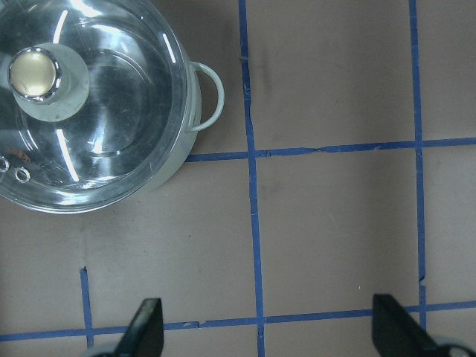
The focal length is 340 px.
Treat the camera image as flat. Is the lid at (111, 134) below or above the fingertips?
The lid at (111, 134) appears above the fingertips in the camera image.
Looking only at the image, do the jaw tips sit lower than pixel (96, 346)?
No.
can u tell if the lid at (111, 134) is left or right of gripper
I'd say left.
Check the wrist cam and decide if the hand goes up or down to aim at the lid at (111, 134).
In the picture, up.
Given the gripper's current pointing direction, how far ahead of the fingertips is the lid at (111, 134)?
Something like 24.4 centimetres.
